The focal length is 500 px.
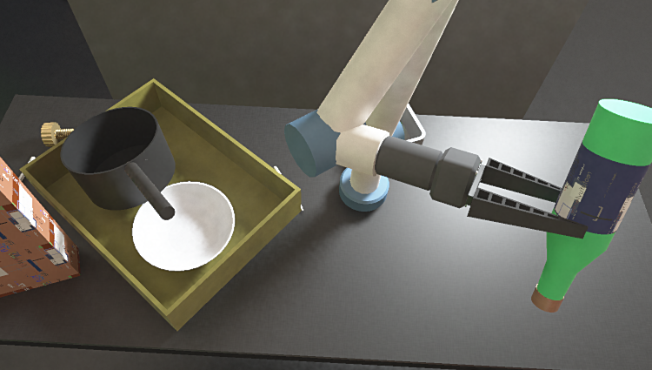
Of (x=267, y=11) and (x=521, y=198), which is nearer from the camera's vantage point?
(x=521, y=198)

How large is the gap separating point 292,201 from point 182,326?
27.3cm

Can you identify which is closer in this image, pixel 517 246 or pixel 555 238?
pixel 555 238

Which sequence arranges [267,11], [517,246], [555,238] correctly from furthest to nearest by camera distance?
[267,11] → [517,246] → [555,238]

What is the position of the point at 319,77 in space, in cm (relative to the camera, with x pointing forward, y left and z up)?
(147.9, 2.0, 31.8)

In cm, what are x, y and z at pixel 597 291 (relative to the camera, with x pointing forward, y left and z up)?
(86.6, -46.7, -18.2)

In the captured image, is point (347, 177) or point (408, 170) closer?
point (408, 170)

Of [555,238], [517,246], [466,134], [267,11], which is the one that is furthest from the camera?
[267,11]

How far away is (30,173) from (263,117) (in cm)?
45.0

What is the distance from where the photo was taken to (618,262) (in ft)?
2.944

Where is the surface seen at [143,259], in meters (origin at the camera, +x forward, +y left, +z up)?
(0.860, 0.319, -0.130)

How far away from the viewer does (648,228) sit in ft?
3.077

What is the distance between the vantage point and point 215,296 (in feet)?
2.730

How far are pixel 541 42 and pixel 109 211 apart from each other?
115.2 cm

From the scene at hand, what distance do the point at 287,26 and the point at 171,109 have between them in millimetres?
457

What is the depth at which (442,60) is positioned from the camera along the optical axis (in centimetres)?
140.7

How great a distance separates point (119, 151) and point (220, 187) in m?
0.215

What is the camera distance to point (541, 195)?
1.807 ft

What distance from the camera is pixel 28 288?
821mm

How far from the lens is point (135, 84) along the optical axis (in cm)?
152.9

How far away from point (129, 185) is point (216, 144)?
20.5 cm

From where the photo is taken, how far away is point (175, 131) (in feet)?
3.334

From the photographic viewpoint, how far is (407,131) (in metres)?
1.039
